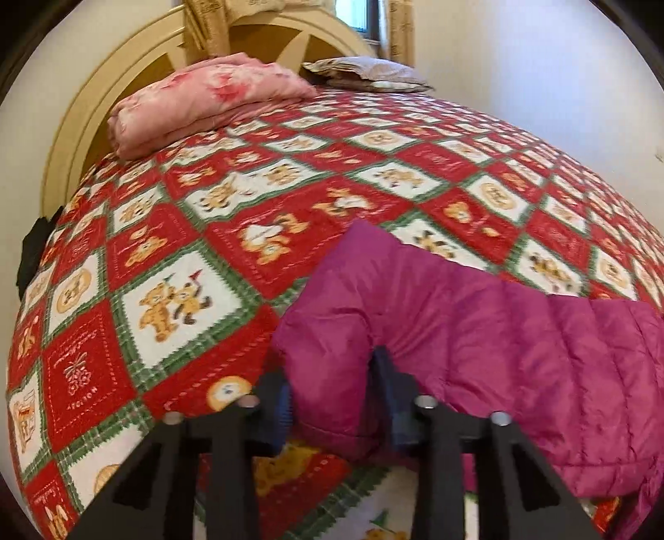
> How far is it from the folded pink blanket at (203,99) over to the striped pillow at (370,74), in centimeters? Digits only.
74.0
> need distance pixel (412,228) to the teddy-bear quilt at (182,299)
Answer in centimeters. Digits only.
18.2
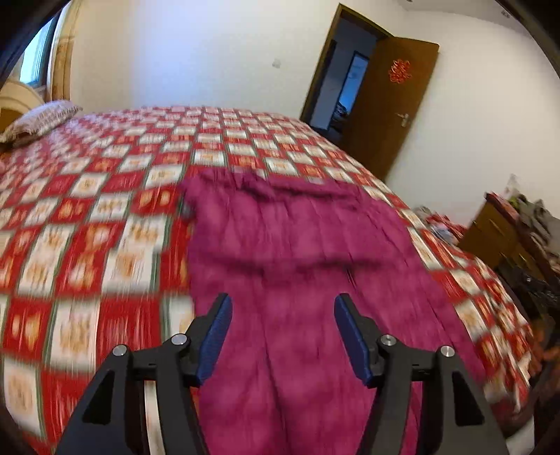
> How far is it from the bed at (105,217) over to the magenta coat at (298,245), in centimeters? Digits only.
32.8
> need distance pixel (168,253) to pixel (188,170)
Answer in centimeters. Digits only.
27.0
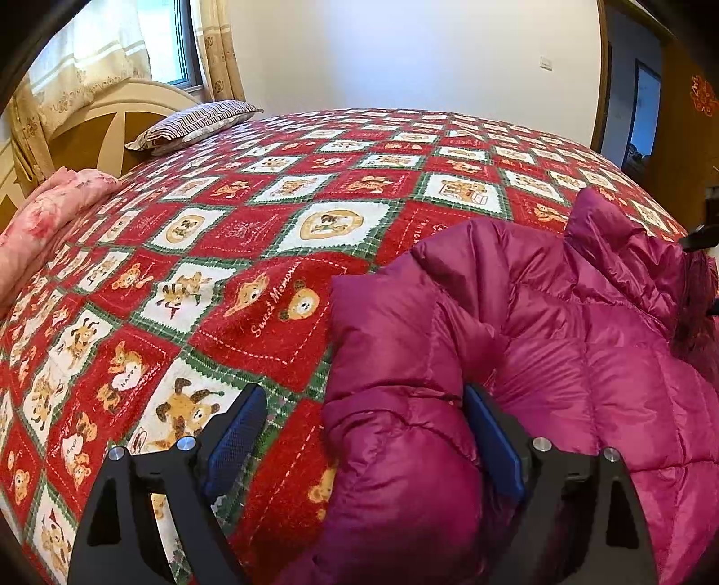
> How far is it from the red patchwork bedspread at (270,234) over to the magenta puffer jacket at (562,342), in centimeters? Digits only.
22.9
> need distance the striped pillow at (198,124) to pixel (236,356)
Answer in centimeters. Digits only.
121.0
